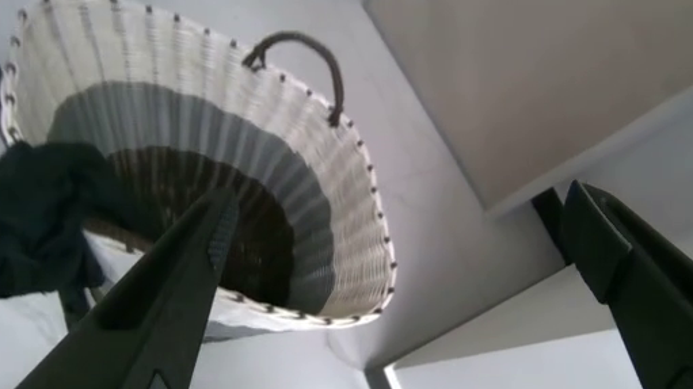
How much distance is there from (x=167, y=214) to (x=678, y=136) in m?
1.123

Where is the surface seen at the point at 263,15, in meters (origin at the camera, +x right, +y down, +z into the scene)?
(-0.231, -0.503, 1.256)

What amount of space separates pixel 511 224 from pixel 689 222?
0.450 m

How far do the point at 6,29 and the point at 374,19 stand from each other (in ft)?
3.196

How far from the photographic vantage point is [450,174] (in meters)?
1.297

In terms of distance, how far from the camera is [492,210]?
126.7 cm

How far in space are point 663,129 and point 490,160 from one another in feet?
1.392

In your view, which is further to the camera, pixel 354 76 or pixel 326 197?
pixel 354 76

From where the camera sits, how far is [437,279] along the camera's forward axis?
1121 mm

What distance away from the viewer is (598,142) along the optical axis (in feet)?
3.325

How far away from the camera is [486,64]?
1.190 m

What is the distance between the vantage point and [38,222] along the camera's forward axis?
1.271 ft

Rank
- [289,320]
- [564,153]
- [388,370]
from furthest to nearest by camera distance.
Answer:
[564,153] > [388,370] > [289,320]

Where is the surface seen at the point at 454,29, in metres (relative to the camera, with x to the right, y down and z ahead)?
(0.308, -0.468, 1.238)

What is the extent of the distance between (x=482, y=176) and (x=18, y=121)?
3.629ft

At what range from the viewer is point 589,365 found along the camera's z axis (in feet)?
1.612

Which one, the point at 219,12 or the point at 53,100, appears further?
the point at 219,12

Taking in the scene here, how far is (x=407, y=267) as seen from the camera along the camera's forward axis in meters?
1.098

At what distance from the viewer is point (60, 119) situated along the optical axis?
607 millimetres

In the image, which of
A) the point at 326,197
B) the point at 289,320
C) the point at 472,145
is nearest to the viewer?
the point at 289,320

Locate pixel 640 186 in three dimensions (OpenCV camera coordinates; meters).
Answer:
(0.745, -0.021, 1.068)

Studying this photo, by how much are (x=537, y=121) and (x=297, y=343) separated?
804 mm

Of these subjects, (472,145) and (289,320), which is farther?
(472,145)
